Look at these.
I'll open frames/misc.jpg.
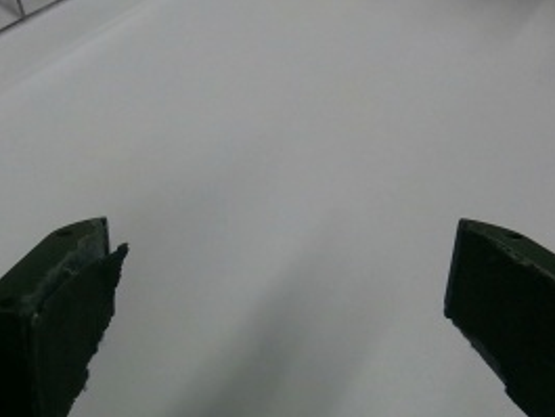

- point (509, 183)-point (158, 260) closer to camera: point (158, 260)
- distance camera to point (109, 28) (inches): 10.0
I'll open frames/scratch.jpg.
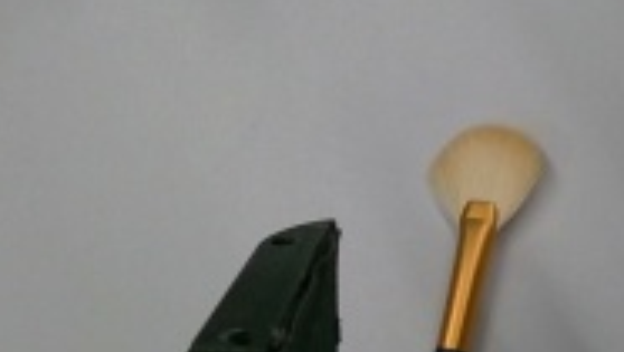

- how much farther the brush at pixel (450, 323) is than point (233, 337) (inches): 3.3
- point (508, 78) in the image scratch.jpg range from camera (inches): 7.3
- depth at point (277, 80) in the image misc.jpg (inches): 9.9
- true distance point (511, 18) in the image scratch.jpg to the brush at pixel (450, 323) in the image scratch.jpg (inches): 3.3
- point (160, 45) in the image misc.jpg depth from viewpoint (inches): 9.9
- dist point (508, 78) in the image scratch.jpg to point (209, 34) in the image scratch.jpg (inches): 3.4
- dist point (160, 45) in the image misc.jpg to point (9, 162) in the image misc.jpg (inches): 4.2
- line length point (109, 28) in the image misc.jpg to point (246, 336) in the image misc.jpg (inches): 7.5
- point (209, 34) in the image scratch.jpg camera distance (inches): 8.5
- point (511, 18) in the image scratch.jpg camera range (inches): 7.5
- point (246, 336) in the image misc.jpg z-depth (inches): 6.8
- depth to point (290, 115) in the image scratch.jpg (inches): 7.8
